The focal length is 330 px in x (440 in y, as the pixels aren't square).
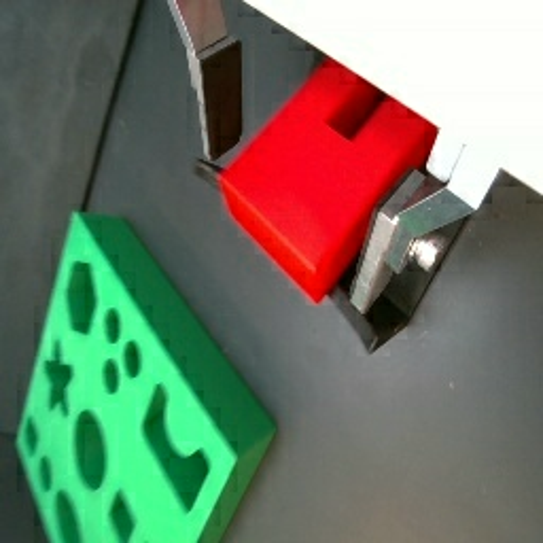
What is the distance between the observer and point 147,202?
0.32 meters

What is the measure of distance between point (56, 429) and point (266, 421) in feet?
0.74

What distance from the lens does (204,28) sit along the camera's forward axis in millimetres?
144

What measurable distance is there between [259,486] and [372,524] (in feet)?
0.28

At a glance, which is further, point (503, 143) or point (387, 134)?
point (387, 134)

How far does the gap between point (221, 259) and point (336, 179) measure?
14.2cm

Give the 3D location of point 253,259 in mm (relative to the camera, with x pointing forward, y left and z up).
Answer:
(255, 9, 8)

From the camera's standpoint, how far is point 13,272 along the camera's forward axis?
1.274ft

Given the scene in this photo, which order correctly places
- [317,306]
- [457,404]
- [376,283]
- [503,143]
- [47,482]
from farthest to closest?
[47,482] > [317,306] > [457,404] > [376,283] > [503,143]

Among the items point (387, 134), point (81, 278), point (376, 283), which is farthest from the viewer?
point (81, 278)

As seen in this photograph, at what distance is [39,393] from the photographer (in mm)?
343

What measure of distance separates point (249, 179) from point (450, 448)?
0.510 feet

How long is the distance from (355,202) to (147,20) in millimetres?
287

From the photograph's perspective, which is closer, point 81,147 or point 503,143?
point 503,143

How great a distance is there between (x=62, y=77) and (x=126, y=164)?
8.8cm

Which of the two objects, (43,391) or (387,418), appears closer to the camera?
(387,418)

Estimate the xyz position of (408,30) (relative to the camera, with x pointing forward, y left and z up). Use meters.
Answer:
(0.066, -0.029, 0.037)

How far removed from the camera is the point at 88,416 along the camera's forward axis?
310mm

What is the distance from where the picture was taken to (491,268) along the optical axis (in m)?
0.17

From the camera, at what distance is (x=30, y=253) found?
0.38 m

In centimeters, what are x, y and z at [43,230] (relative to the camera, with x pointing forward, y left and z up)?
(37.7, 25.4, 3.8)

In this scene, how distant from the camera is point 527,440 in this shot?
6.46 inches

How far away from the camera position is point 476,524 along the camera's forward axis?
0.18 m
